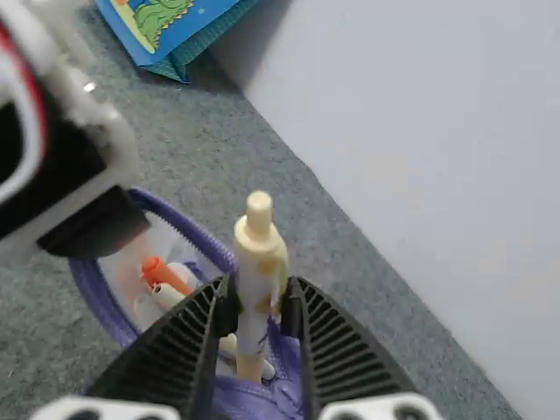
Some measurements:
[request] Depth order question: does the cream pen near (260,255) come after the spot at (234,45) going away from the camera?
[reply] No.
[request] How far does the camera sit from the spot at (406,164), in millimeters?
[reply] Roughly 467 millimeters.
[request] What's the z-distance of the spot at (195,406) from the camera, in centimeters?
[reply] Roughly 7.8 centimeters.
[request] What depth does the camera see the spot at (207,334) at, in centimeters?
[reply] Roughly 9.6 centimeters.
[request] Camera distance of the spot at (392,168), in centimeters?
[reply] Roughly 48.0 centimeters.
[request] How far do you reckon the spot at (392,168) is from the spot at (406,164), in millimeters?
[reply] Roughly 19 millimeters.
